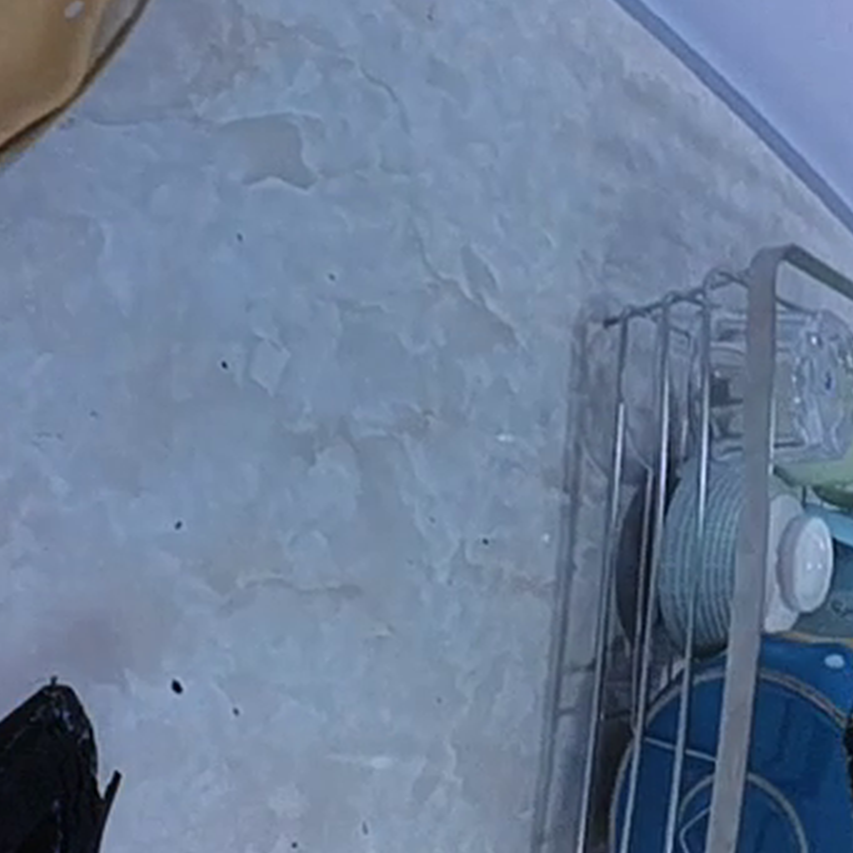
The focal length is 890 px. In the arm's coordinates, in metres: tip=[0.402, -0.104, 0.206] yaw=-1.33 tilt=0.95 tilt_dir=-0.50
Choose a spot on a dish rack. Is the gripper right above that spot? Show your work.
Dish rack: at (636, 421)
Where the gripper would land: (13, 565)
Gap right in the image ≈ 0.310 m
Gap up in the image ≈ 0.053 m
Image right, in the arm's axes = (cos(yaw), sin(yaw)) = (cos(-1.33), sin(-1.33)) = (0.238, -0.971)
Image up, in the arm's axes = (-sin(yaw), cos(yaw)) = (0.971, 0.238)
Move = gap right * image right + gap up * image up = 0.310 * (0.238, -0.971) + 0.053 * (0.971, 0.238) = (0.125, -0.288) m
Target = tip + move = (0.402, -0.104) + (0.125, -0.288) = (0.527, -0.392) m
Distance to move = sqrt(0.125^2 + (-0.288)^2) = 0.314 m
Lined up (within 0.02 m)? 0.314 >= 0.02, so no
